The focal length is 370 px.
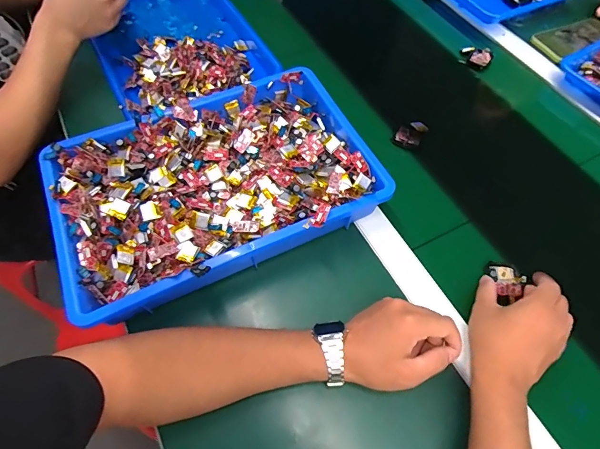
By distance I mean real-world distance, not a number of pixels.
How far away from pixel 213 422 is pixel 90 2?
1.863 ft

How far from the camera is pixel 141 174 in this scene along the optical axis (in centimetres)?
46.4

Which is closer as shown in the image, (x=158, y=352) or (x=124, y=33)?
(x=158, y=352)

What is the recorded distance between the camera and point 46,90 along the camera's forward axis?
54.2 cm

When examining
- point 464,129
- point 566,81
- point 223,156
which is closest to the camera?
point 223,156

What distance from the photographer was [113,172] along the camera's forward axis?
44.3cm

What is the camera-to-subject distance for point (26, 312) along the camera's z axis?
1.255 m

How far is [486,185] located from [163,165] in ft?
3.700

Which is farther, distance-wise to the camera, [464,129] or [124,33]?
[464,129]

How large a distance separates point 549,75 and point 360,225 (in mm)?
453

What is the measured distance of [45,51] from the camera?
50.8 centimetres

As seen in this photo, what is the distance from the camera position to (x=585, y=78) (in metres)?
0.606

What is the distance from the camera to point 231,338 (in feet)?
1.189

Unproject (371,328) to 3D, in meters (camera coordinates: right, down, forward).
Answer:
(0.068, 0.099, 0.356)

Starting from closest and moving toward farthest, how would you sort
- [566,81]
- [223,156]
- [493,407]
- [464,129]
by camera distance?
[493,407] < [223,156] < [566,81] < [464,129]

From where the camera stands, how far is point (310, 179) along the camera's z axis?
1.456 feet

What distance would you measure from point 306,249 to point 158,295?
17.8 centimetres

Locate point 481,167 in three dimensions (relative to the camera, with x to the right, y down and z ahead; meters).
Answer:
(0.613, -0.192, 1.259)

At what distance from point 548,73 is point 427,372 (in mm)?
574

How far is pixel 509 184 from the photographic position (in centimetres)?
119.4

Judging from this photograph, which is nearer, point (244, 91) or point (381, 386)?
point (381, 386)

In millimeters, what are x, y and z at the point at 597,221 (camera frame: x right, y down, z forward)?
(815, -7, 1020)

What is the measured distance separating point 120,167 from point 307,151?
8.87 inches
